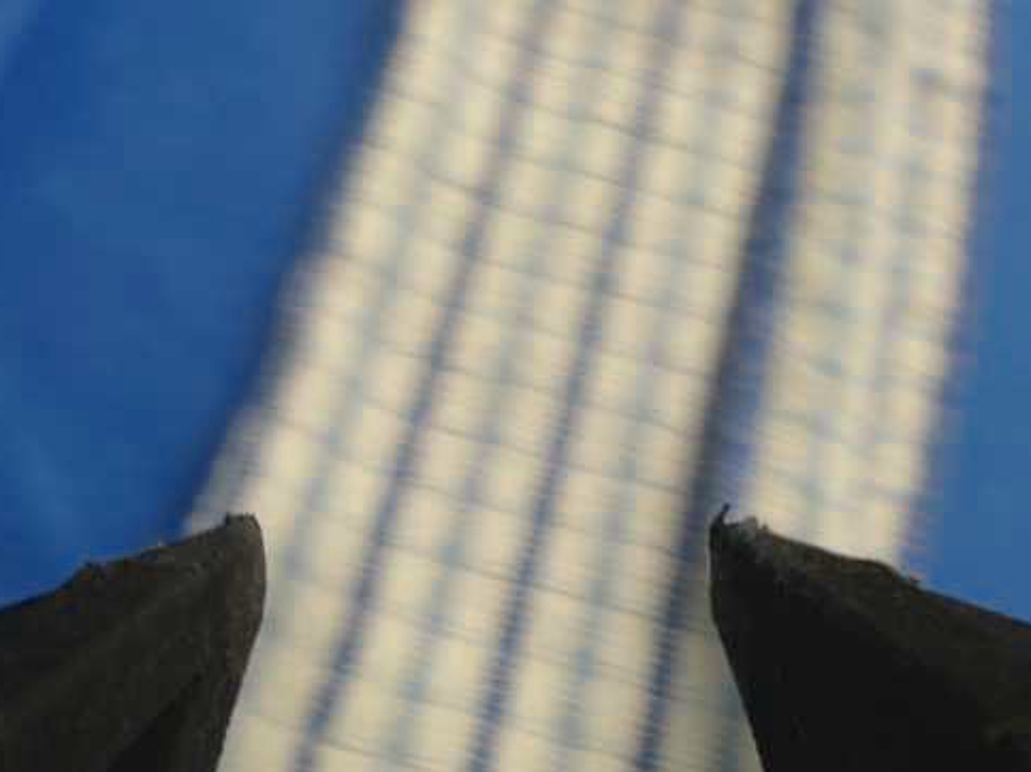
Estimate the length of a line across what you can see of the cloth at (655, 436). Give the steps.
Actual size ≈ 13.0 cm
Endpoints: (280, 342), (922, 503)
Apparent size = sqrt((922 - 280)^2 + (503 - 342)^2) = 662 px
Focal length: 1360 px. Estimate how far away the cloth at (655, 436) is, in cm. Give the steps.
Depth = focal length * actual size / apparent size = 1360 * 13.0 / 662 = 26.7 cm
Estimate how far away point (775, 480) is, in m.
0.264
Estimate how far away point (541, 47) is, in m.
0.303
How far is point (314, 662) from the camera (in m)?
0.240
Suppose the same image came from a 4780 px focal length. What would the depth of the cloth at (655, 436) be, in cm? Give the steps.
Depth = focal length * actual size / apparent size = 4780 * 13.0 / 662 = 93.9 cm
